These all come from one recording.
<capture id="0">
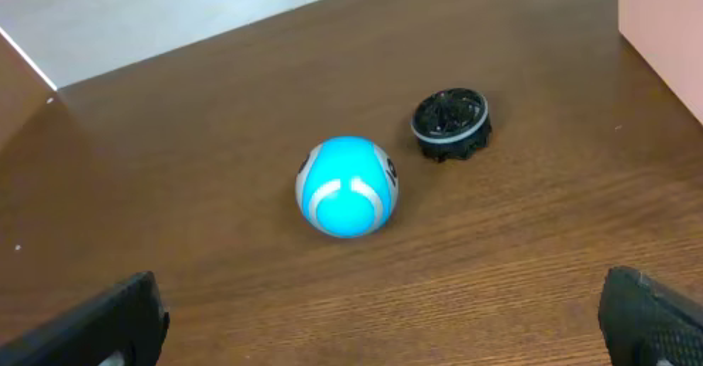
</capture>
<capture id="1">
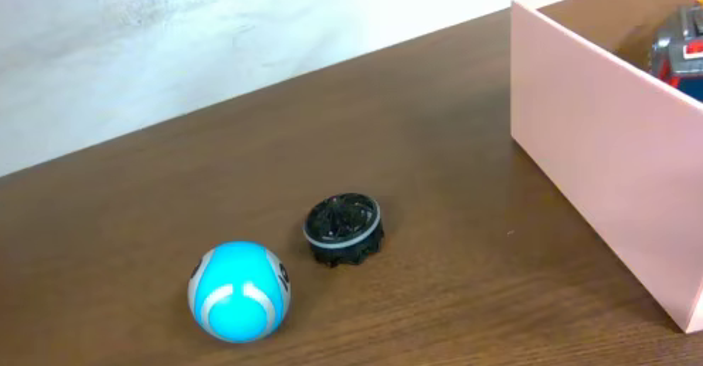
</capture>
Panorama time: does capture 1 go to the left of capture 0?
No
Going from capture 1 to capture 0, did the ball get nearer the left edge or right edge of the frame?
Right edge
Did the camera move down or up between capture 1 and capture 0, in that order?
Down
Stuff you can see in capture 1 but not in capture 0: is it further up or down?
Up
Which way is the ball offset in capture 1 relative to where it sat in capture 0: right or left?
Left
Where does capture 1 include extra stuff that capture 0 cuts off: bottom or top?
Top
